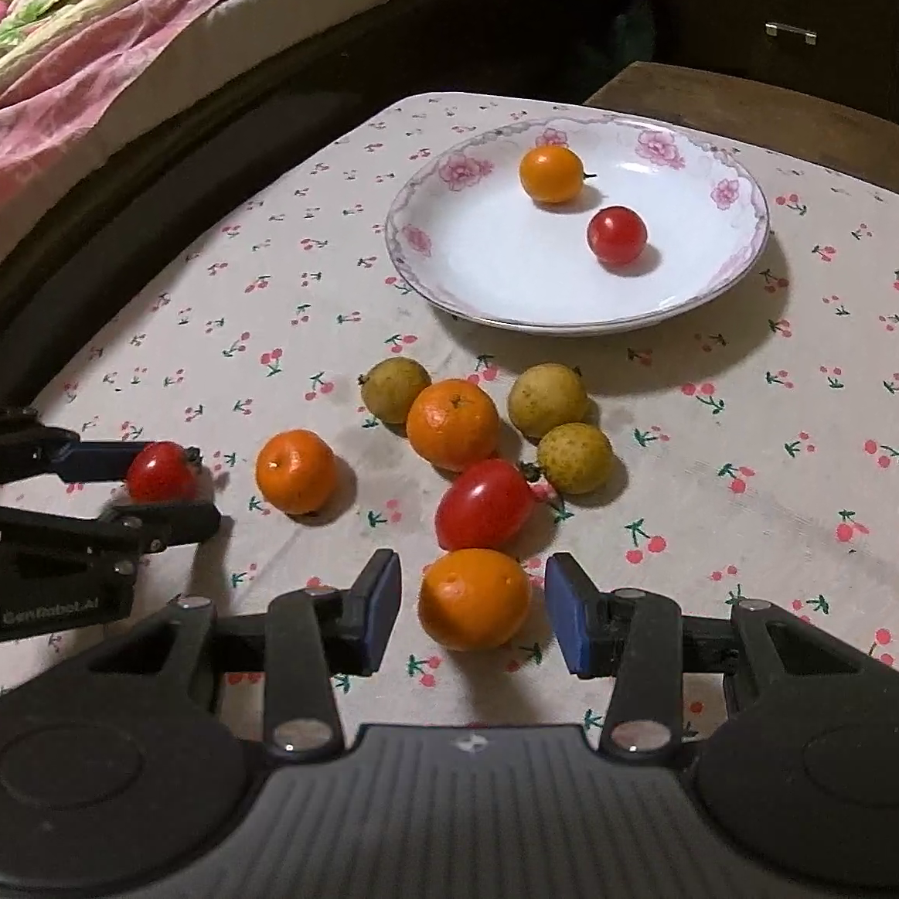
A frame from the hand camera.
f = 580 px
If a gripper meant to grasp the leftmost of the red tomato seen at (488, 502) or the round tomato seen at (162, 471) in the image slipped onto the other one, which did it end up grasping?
the red tomato
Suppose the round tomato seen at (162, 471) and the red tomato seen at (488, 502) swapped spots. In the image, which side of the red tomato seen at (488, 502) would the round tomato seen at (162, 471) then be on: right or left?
right
